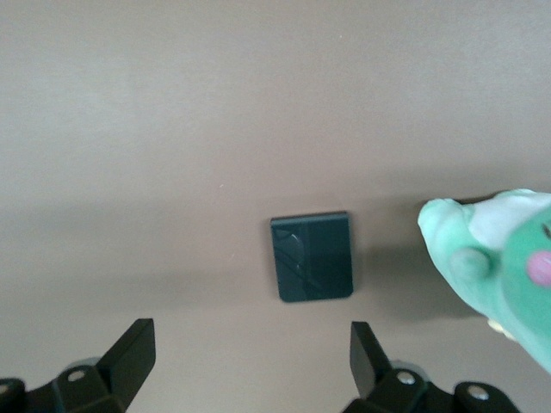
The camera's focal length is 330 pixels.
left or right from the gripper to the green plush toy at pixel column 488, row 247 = Right.
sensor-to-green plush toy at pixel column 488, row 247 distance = 21.6 centimetres.
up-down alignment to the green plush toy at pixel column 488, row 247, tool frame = Up: 2.8 centimetres.
